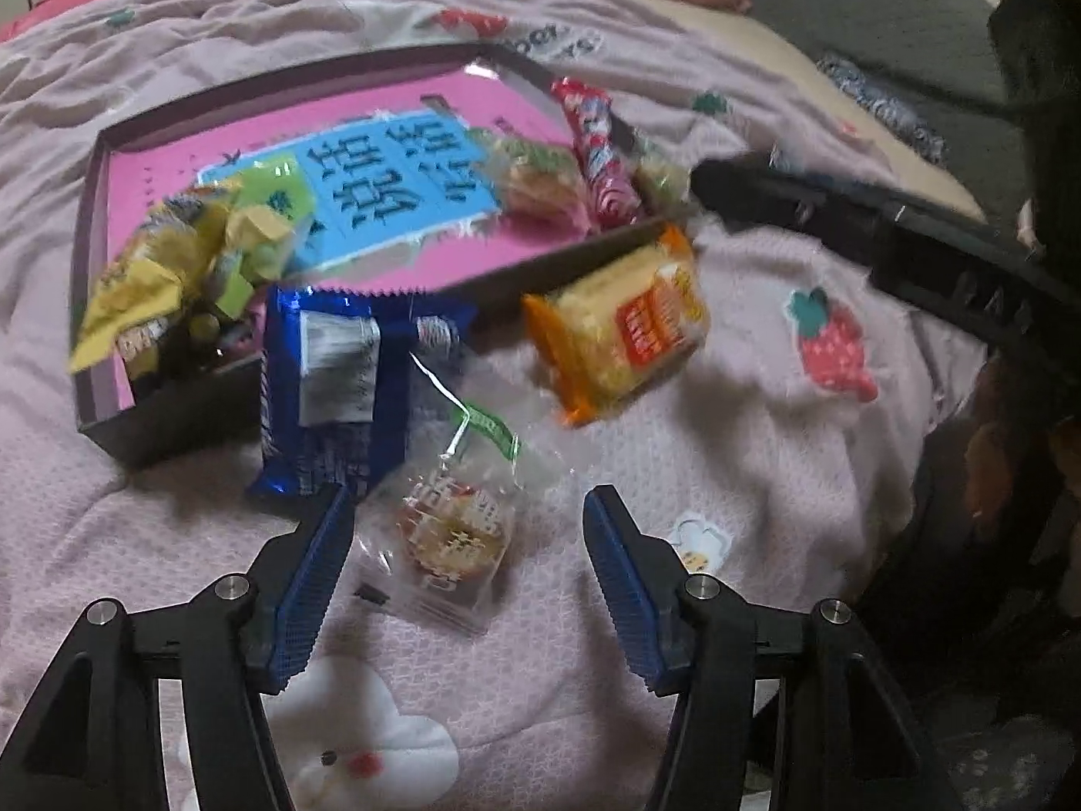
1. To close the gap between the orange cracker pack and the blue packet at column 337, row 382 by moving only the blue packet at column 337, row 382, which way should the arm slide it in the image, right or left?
Right.
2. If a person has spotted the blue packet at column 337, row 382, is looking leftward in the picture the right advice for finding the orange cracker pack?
No.
